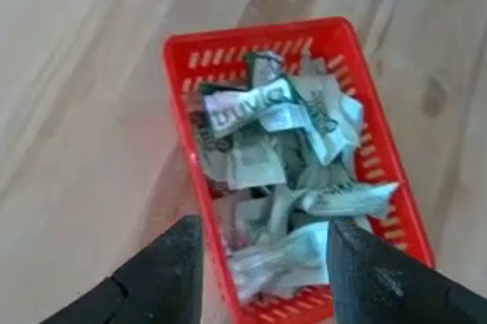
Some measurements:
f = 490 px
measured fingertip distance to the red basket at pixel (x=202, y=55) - 17cm
